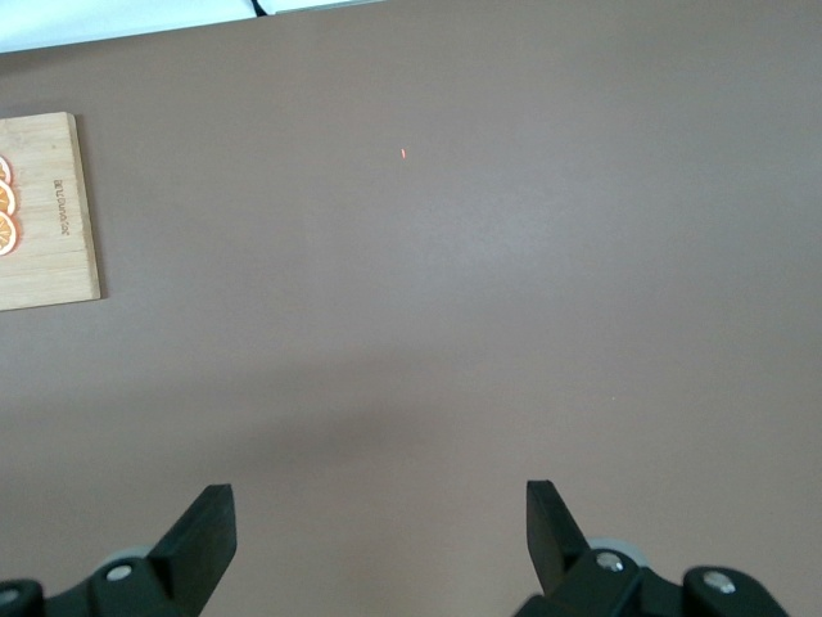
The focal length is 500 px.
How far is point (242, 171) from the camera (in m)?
0.635
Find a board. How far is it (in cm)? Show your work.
Pixel: (46, 244)
Opposite edges: (28, 117), (50, 303)
Size in the image = √((50 - 28)² + (303 - 117)²) = 187 px
Physical size ≈ 23.6 cm
Depth = focal length · physical size / size in the image = 500 · 23.6 / 187 = 63.1 cm
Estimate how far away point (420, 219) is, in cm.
63.3
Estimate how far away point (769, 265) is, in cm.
62.5
